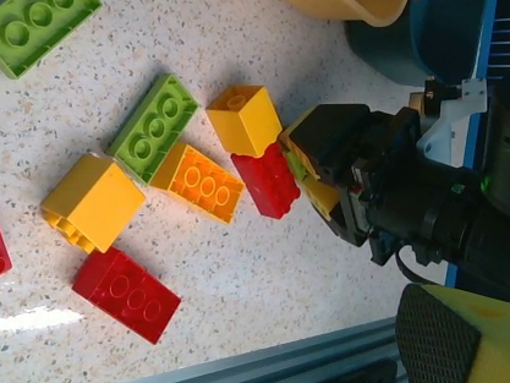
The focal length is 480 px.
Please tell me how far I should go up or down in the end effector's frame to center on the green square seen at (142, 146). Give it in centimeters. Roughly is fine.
down: 7
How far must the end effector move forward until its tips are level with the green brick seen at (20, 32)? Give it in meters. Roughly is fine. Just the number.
0.16
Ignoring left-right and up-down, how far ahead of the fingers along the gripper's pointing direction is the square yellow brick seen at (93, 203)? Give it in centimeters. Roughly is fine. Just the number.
13
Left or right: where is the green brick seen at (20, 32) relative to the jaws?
left
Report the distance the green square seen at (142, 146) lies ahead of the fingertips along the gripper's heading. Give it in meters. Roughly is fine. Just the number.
0.19
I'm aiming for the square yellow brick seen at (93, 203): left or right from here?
left
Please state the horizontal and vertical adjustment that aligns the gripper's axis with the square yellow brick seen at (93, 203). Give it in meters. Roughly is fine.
left: 0.05, down: 0.07
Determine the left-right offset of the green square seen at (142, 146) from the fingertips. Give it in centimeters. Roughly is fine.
left: 3
